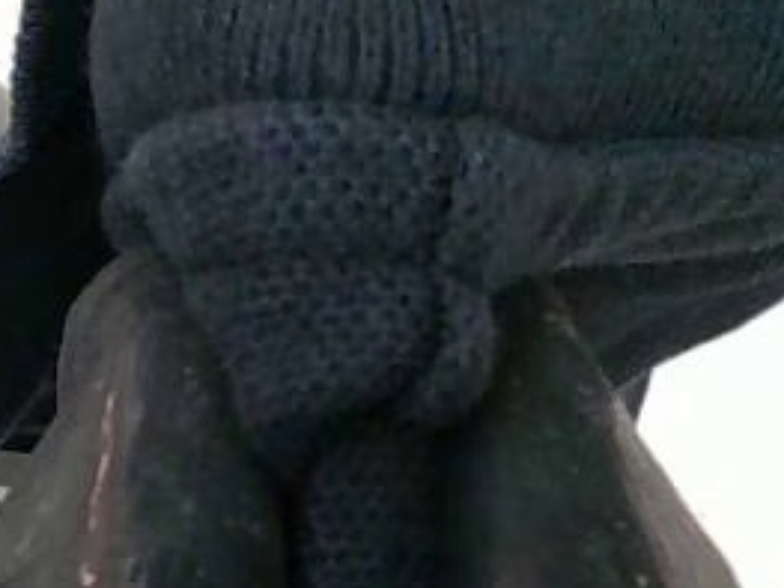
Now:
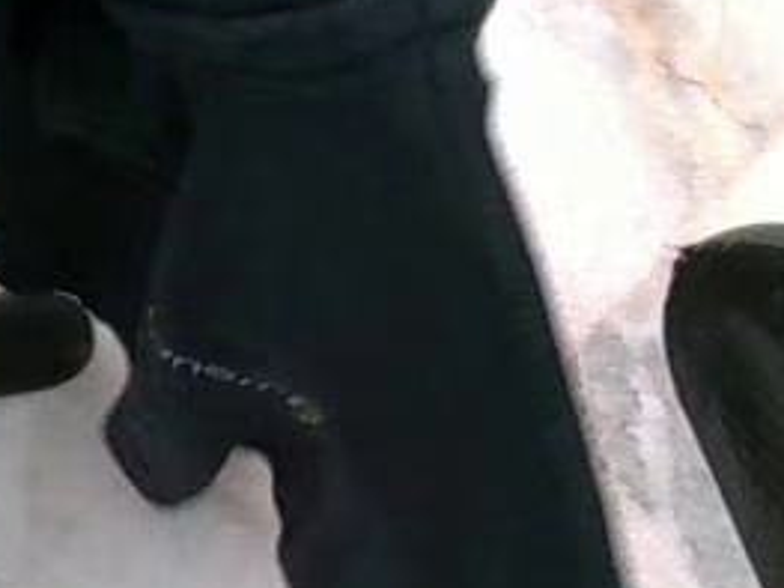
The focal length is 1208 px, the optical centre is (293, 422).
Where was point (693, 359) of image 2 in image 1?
on the gripper
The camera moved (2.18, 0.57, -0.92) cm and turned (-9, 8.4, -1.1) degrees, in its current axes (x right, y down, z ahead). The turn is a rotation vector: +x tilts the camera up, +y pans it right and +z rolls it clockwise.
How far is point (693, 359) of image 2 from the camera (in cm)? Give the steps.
Match in image 1: it moves with the camera, so can't triangulate
Depth by eye ≈ 9.9 cm
